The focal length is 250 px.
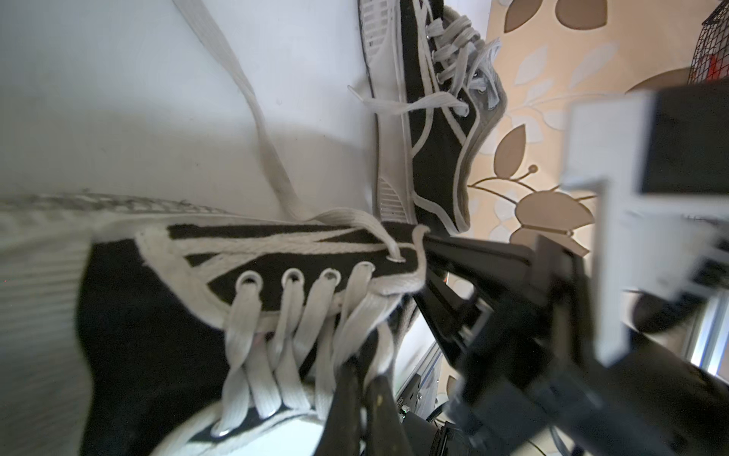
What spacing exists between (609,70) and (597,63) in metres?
0.023

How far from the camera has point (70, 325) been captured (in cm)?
7.2

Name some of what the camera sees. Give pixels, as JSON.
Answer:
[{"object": "collar", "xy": [420, 232]}, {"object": "laces", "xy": [253, 327]}]

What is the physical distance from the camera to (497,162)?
0.571 m

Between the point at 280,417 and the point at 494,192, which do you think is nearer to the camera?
the point at 280,417

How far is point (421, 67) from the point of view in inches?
6.85

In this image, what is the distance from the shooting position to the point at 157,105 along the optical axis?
9.2 cm

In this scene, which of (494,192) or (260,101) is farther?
(494,192)

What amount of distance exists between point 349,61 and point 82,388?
19.9 centimetres

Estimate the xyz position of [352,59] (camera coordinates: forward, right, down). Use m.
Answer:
(0.182, -0.008, -0.113)

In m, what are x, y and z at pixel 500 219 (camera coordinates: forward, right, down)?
(0.576, 0.310, -0.018)

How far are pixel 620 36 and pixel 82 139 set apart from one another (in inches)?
28.75

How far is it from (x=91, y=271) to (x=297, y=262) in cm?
6.0

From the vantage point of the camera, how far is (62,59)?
0.235 feet

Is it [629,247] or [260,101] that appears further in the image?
[260,101]

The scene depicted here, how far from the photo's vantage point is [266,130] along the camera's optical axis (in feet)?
0.434

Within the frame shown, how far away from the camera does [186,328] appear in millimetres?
84

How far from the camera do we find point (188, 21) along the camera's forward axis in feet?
0.313
